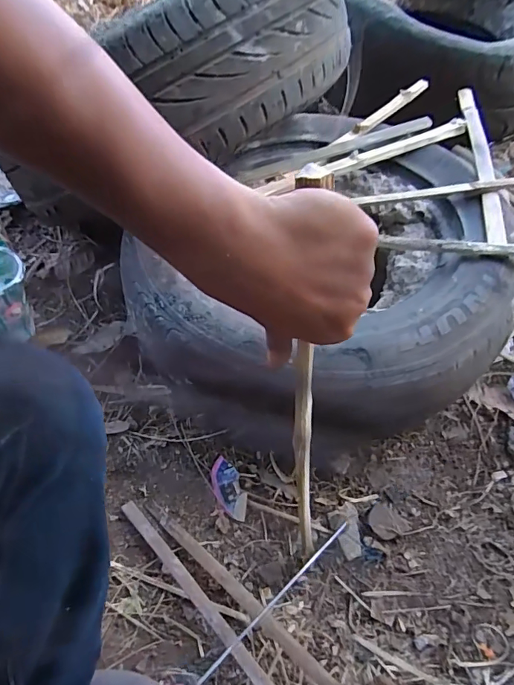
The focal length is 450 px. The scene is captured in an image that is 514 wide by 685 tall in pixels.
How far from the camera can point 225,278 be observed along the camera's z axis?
0.247 meters

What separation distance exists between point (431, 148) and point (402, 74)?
1.003 feet

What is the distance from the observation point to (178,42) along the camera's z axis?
0.577 metres

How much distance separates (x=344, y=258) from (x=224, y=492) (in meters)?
0.473

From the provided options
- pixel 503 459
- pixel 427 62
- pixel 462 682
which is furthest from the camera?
pixel 427 62

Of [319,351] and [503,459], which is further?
[503,459]

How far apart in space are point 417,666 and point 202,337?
49.1 cm

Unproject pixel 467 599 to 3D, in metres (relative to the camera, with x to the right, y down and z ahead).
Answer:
(0.282, 0.350, 0.593)

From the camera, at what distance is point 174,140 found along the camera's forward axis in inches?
8.94

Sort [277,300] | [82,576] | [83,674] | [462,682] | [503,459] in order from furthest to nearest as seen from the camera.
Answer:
[503,459], [462,682], [83,674], [82,576], [277,300]

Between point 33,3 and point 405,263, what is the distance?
592 mm

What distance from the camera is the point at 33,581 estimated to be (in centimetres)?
33.2

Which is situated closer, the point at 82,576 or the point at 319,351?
the point at 82,576

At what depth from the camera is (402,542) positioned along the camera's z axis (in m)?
0.626

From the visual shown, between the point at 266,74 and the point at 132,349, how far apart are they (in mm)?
434

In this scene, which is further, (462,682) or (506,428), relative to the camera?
(506,428)

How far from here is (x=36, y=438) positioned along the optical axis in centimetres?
27.4

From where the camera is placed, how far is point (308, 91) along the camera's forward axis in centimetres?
68.6

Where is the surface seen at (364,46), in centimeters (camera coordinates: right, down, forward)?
(21.3, -59.3, 104.7)

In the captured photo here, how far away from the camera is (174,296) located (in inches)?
22.82

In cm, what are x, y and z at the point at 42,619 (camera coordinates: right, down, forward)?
(-18.6, 24.0, 34.6)

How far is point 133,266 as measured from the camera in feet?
2.035

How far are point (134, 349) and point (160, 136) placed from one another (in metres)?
0.569
